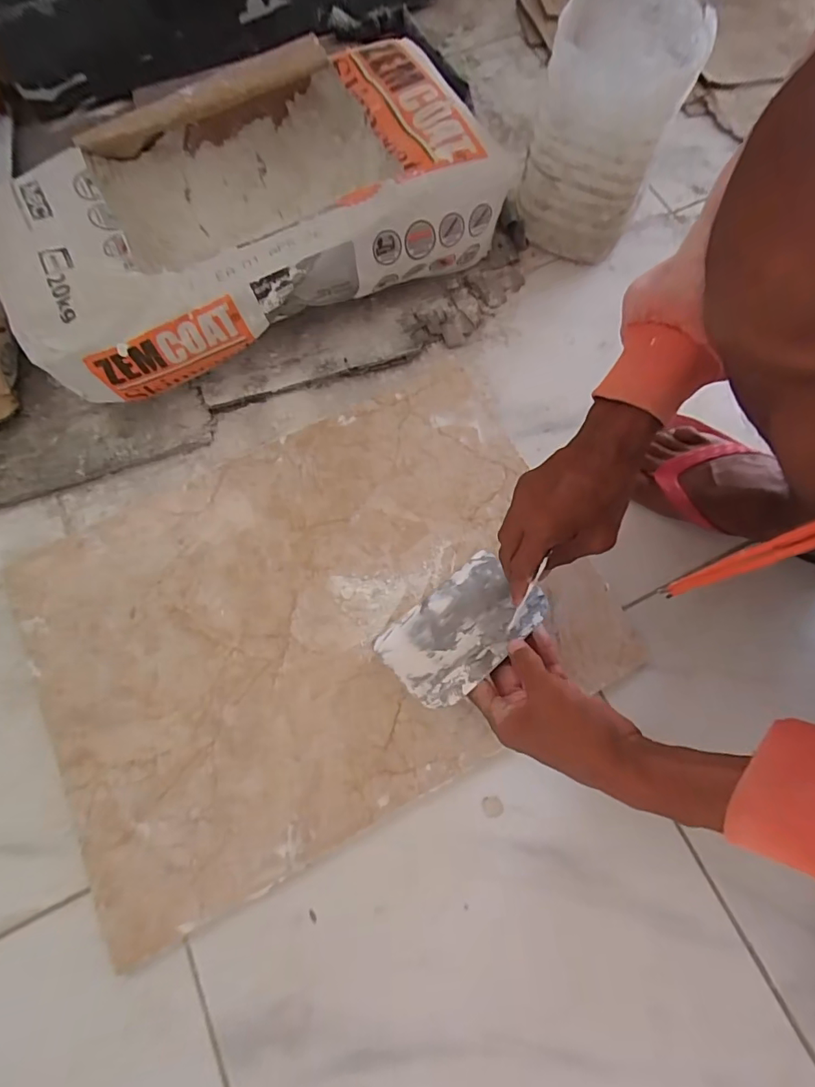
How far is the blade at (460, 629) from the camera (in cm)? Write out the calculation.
Edges: (404, 686), (546, 561)
Actual span ≈ 16.5 cm
Span in the image = sqrt((546 - 404)^2 + (686 - 561)^2) = 189 px
Focal length ≈ 500 px
Distance from the camera = focal length * actual span / span in the image = 500 * 16.5 / 189 = 43.7 cm
